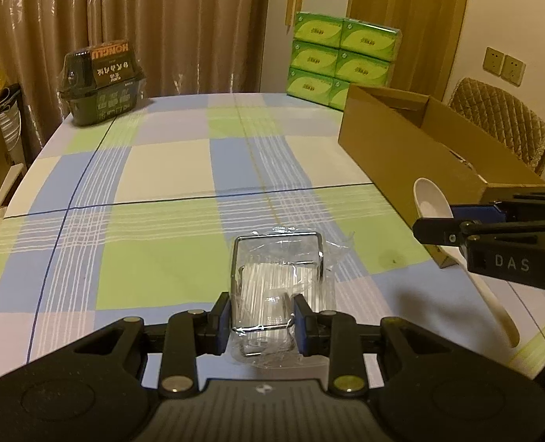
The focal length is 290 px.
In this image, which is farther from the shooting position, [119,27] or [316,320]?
[119,27]

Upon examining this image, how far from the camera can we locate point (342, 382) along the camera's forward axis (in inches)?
2.40

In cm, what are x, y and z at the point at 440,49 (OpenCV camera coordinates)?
(58.5, -59.8, 77.3)

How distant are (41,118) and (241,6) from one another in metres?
1.162

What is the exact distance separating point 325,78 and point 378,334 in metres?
0.699

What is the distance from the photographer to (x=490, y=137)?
1.278ft

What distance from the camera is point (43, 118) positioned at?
1.116 meters

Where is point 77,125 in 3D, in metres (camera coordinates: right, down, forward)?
(-0.423, -0.214, 0.519)

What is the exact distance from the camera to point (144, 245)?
11.92 inches

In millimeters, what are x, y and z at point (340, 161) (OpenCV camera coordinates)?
(117, -102, 489)

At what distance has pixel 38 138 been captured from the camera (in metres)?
1.147

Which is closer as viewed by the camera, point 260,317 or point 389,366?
point 389,366

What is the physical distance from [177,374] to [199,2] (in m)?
1.526

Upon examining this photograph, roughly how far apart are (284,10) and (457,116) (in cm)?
90.6

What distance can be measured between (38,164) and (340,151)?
1.823 feet

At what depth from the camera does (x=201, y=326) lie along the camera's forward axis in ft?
0.332

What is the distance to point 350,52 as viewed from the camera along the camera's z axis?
0.596 m

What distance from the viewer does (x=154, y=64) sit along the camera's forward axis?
124.5 cm

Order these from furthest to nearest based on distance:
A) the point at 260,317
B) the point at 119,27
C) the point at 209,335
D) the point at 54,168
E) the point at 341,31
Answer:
the point at 119,27 → the point at 341,31 → the point at 54,168 → the point at 260,317 → the point at 209,335

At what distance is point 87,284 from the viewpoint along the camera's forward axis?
0.252 meters

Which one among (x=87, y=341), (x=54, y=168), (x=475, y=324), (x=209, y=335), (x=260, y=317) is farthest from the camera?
(x=54, y=168)

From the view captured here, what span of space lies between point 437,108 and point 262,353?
57.7 centimetres

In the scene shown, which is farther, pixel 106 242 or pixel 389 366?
pixel 106 242
